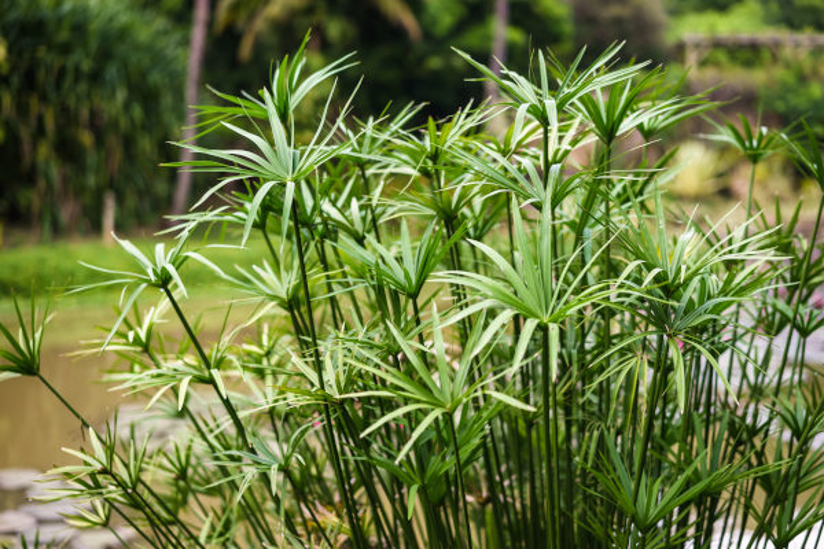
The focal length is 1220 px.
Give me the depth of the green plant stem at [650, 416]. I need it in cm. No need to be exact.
approximately 192 centimetres
